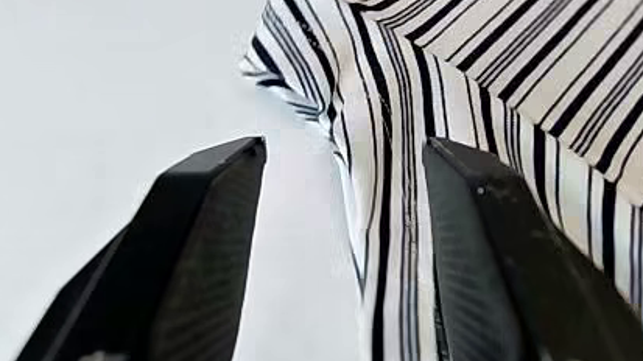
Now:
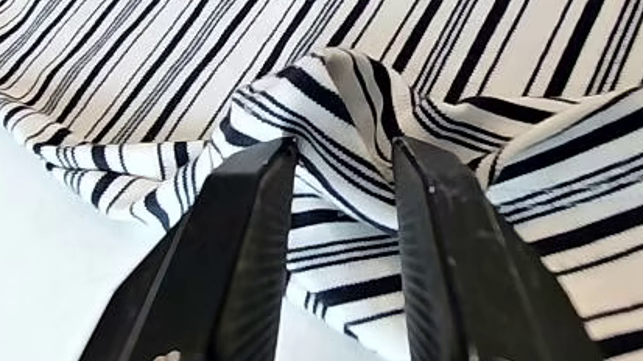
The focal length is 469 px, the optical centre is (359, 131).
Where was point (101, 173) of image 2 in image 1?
moved
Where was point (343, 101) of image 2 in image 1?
moved
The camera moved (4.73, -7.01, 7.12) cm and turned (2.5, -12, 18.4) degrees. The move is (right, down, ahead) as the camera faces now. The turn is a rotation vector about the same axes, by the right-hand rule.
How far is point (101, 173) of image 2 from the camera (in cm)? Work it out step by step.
Same point in image 1: it moved, so can't triangulate
Depth by eye ≈ 15.9 cm
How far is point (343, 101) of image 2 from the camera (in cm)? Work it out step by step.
Same point in image 1: it moved, so can't triangulate
Depth by eye ≈ 11.1 cm
